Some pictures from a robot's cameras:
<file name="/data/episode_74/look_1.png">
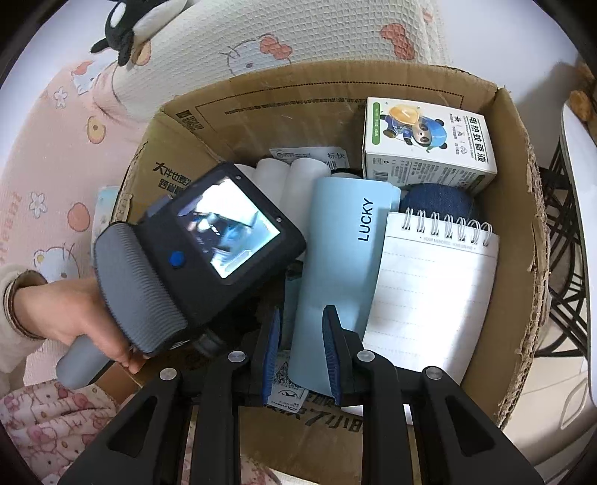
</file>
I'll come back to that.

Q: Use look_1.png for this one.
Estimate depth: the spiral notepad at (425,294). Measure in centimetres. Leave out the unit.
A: 10.8
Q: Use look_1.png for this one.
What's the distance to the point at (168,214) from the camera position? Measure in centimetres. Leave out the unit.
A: 12.4
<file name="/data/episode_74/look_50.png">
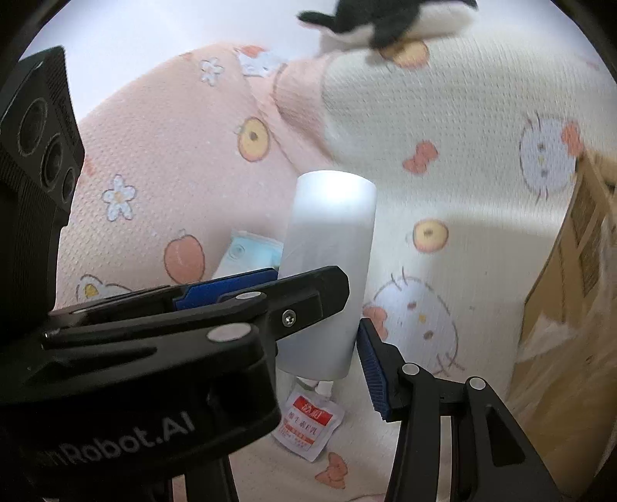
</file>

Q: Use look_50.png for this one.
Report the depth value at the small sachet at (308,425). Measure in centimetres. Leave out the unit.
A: 21.4
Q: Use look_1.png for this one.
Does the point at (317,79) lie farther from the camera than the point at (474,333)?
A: yes
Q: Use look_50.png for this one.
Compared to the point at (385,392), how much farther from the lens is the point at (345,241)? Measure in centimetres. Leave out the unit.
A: 3.6
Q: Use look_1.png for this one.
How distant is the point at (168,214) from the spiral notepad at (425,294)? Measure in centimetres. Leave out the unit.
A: 15.6
